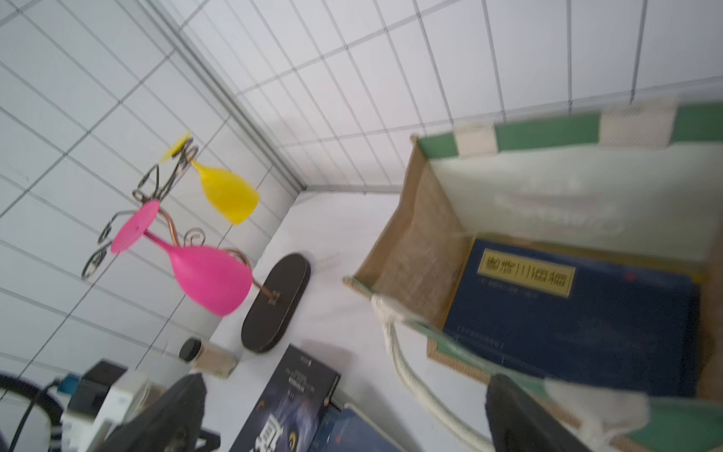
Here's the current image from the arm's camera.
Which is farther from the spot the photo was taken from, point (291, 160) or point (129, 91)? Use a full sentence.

Seen from the camera, of point (291, 160) and point (129, 91) the further one is point (291, 160).

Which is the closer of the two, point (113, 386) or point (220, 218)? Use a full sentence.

Point (113, 386) and point (220, 218) differ in depth, and the closer of them is point (113, 386).

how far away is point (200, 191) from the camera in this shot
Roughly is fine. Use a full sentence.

Along the camera's viewing axis, point (200, 191) is 69 centimetres out.

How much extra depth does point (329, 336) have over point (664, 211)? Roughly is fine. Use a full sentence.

Measured from the camera, point (329, 336) sits behind point (664, 211) by 26 centimetres.

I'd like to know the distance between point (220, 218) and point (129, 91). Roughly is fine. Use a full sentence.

In the real scene, point (220, 218) and point (129, 91) are separated by 32 centimetres, point to point.

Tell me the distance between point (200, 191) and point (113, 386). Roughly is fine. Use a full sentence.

Between point (200, 191) and point (113, 386), the distance is 53 centimetres.

